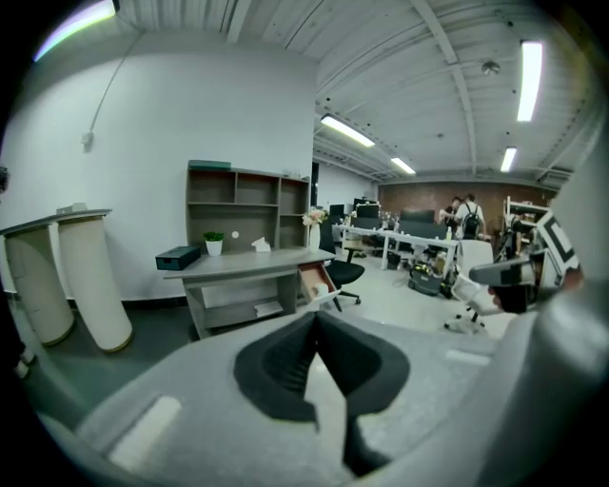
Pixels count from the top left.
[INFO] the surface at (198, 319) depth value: 0.633 metres
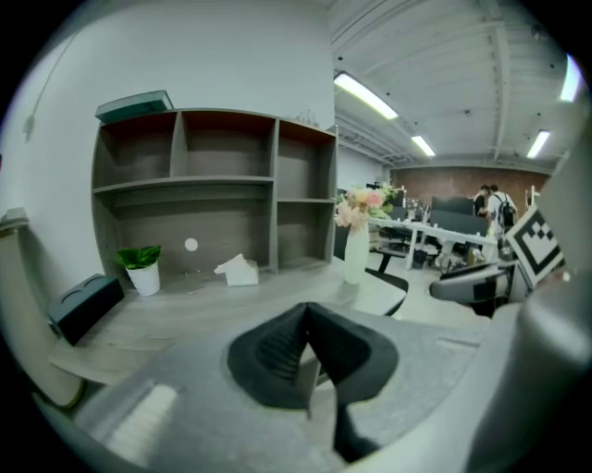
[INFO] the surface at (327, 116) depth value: 0.566 metres
